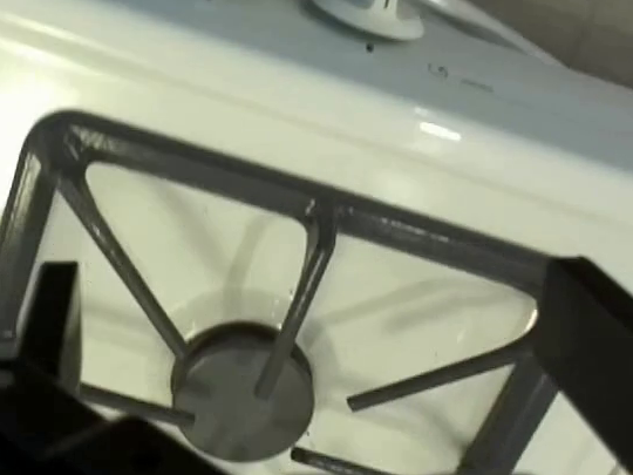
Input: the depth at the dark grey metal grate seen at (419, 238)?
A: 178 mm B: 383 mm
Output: B
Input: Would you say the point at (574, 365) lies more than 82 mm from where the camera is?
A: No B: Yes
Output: B
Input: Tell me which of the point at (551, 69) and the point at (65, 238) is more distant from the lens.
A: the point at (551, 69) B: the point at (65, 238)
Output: A
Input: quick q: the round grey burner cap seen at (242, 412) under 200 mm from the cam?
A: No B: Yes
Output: A
